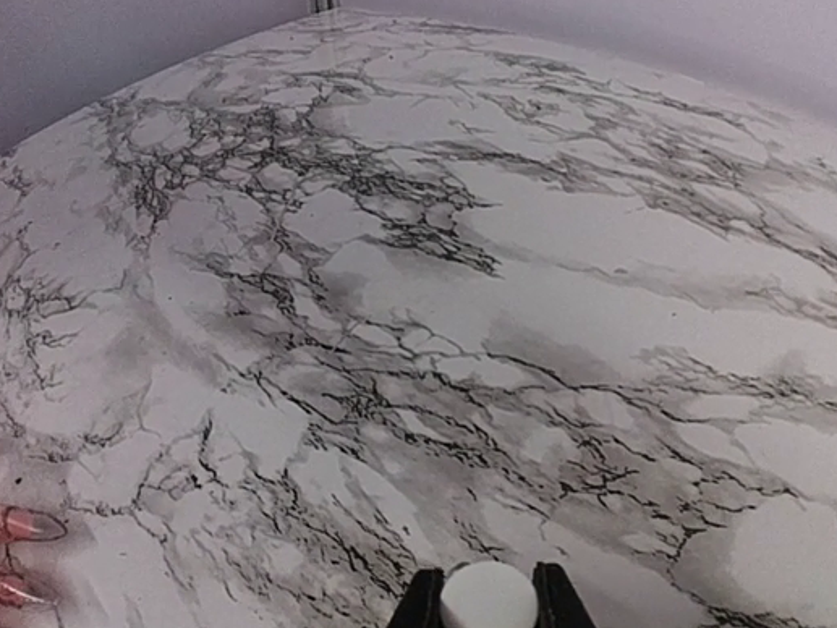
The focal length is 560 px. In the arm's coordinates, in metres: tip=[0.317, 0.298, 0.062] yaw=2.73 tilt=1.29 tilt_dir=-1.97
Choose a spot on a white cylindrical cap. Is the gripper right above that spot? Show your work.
White cylindrical cap: pixel (489, 601)
Where the gripper would land: (488, 590)
Offset right in the image ≈ 0.001 m
Offset up in the image ≈ -0.006 m
Image right, in the arm's axes = (cos(yaw), sin(yaw)) = (cos(2.73), sin(2.73)) = (-0.916, 0.400)
Image up, in the arm's axes = (-sin(yaw), cos(yaw)) = (-0.400, -0.916)
Move = offset right × image right + offset up × image up = 0.001 × (-0.916, 0.400) + (-0.006) × (-0.400, -0.916) = (0.001, 0.006) m
Goal = tip + move = (0.317, 0.298) + (0.001, 0.006) = (0.318, 0.304) m
Length of the move = √(0.001² + 0.006²) = 0.006 m
Lined up (within 0.02 m)? 0.006 < 0.02, so yes
